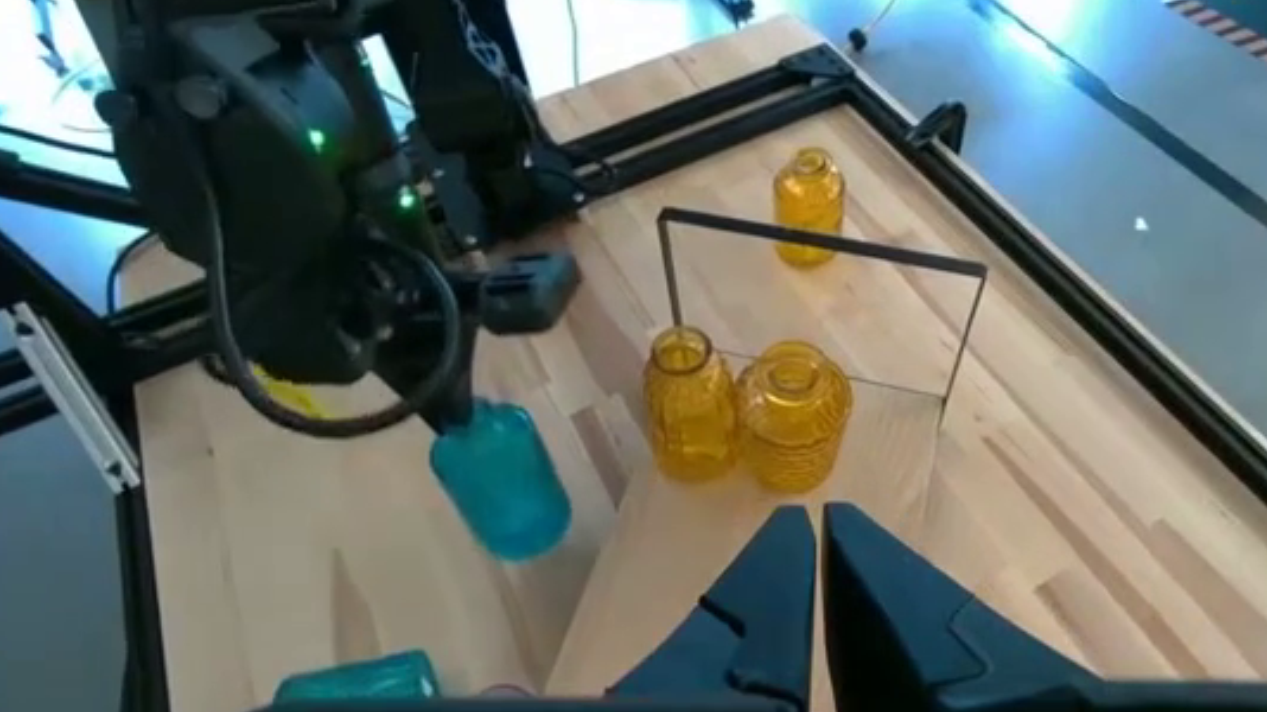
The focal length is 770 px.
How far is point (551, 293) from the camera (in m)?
0.355
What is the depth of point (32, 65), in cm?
248.3
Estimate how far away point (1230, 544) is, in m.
0.532
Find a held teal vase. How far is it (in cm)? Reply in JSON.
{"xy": [501, 480], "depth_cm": 44.3}
